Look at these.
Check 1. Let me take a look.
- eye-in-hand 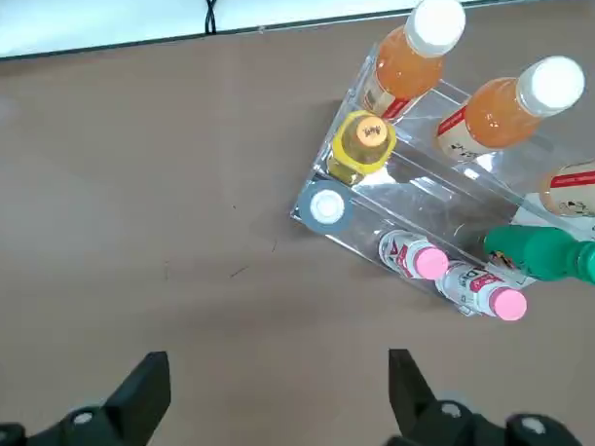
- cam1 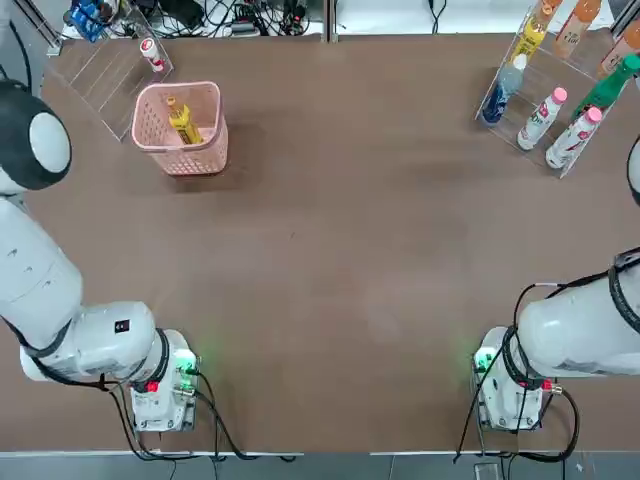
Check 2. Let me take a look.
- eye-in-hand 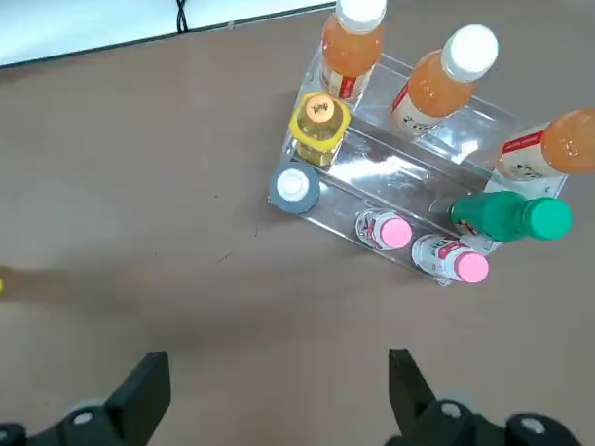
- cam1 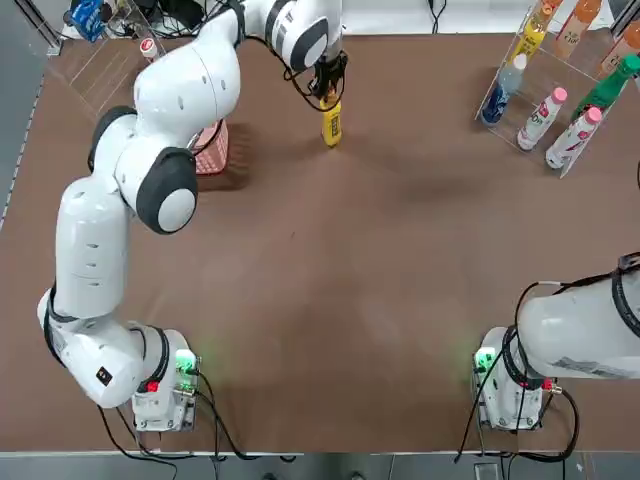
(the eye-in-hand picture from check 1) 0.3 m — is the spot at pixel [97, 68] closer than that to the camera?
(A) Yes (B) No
(B)
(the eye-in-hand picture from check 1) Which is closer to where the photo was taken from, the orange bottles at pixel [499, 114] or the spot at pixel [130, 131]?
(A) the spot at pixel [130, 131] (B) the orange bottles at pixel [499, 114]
(B)
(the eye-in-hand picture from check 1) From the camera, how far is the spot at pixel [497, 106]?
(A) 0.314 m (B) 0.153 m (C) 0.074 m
(A)
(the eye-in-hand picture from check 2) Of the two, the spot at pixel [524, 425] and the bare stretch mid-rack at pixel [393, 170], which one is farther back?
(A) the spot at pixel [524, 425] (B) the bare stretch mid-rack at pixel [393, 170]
(B)
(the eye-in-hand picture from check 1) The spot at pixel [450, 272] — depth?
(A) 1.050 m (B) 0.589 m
(B)
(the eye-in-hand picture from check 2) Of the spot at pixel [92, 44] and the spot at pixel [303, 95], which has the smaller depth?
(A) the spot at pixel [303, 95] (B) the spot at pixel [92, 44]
(A)
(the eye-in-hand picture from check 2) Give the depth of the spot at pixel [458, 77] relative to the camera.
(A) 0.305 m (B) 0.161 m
(A)
